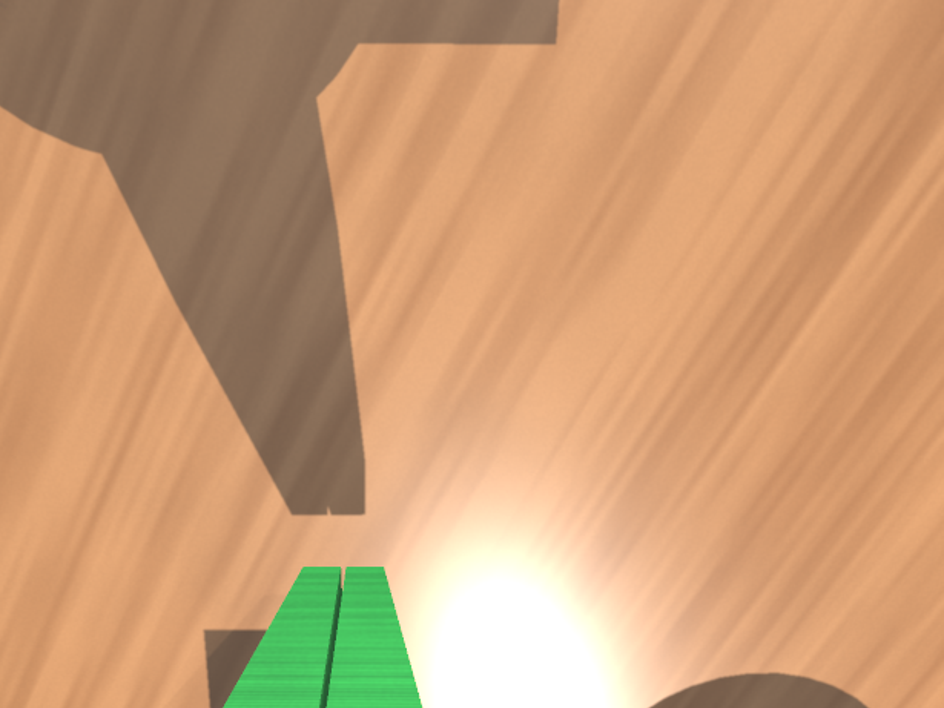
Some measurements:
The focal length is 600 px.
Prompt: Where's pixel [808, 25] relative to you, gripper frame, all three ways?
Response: 8.4 centimeters right; 10.7 centimeters up; 1.1 centimeters forward

